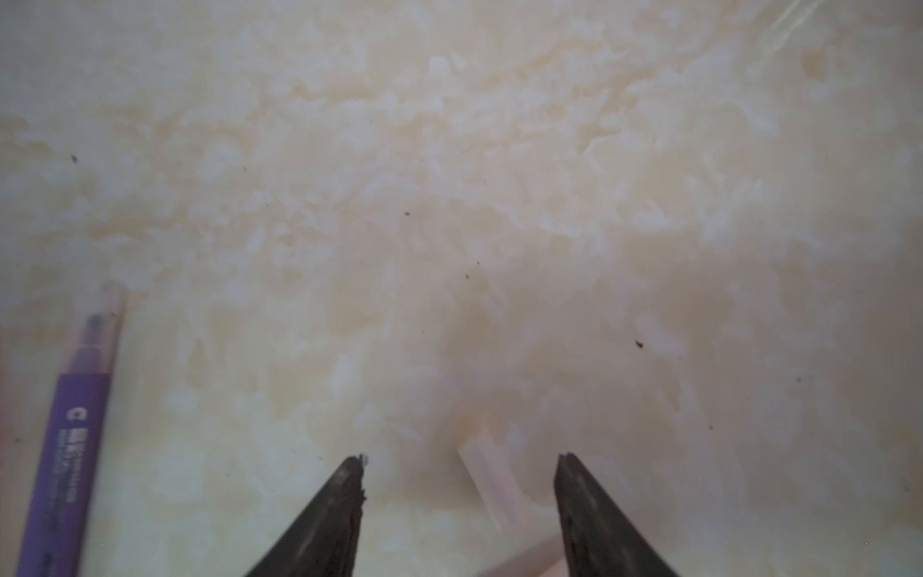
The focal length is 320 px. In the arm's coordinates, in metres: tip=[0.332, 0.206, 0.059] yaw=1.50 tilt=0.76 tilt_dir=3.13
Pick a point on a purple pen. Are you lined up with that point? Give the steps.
Purple pen: pixel (81, 435)
Going straight down, the gripper lands at: (461, 445)
Error right in the picture ≈ -0.167 m
Error up in the picture ≈ 0.005 m
Picture right, in the arm's axes = (cos(yaw), sin(yaw)) = (cos(1.50), sin(1.50)) = (0.071, 0.997)
Picture up, in the arm's axes = (-sin(yaw), cos(yaw)) = (-0.997, 0.071)
Move = error right × picture right + error up × picture up = -0.167 × (0.071, 0.997) + 0.005 × (-0.997, 0.071) = (-0.017, -0.166) m
Goal = tip + move = (0.332, 0.206) + (-0.017, -0.166) = (0.315, 0.040) m
Distance to move = √((-0.017)² + (-0.166)²) = 0.167 m
Lined up (within 0.02 m)? 0.167 ≥ 0.02, so no
